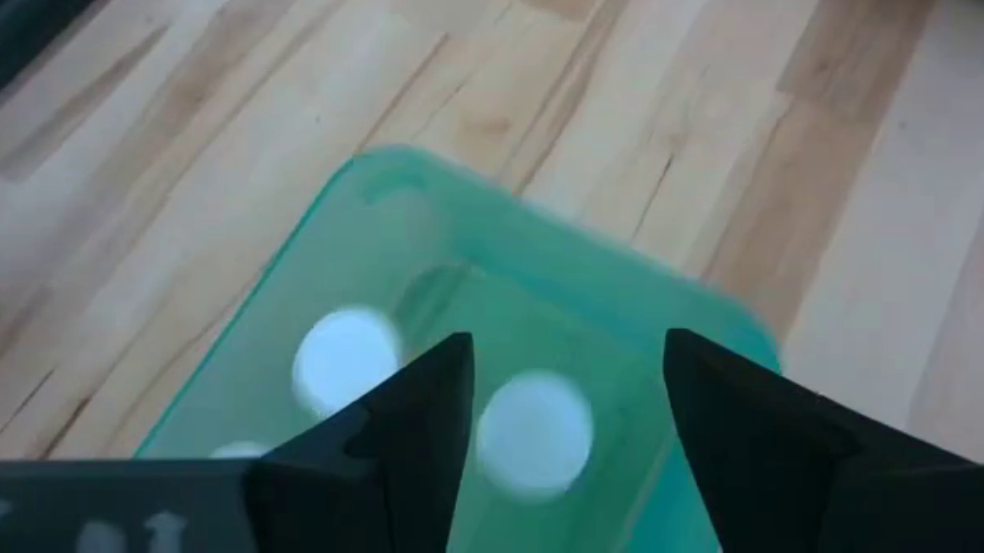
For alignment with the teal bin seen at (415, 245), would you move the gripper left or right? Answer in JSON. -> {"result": "left"}
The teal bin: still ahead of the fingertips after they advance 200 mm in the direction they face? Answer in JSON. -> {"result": false}
